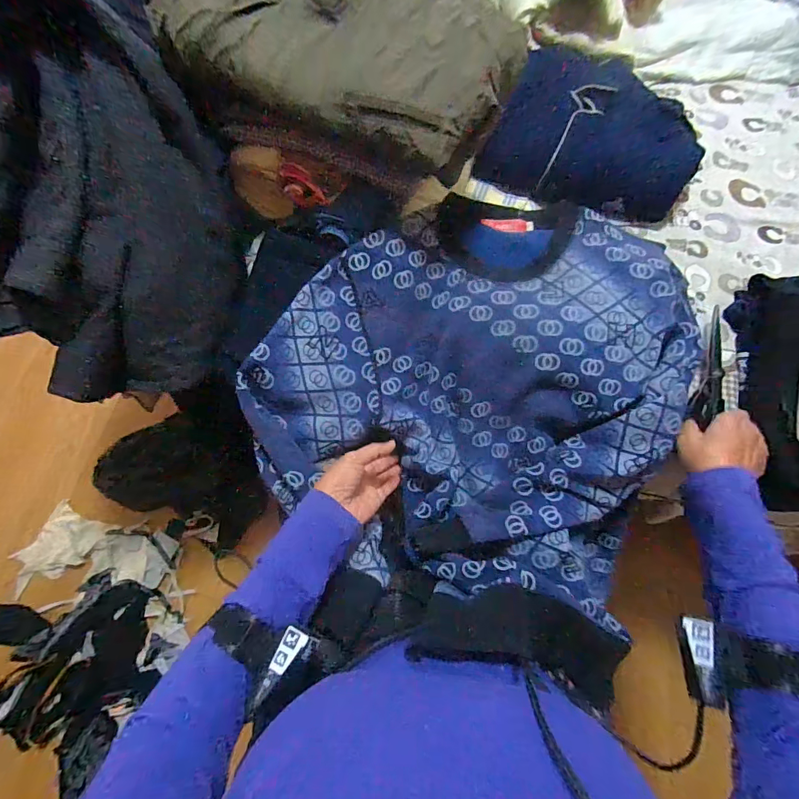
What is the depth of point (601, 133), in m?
0.578
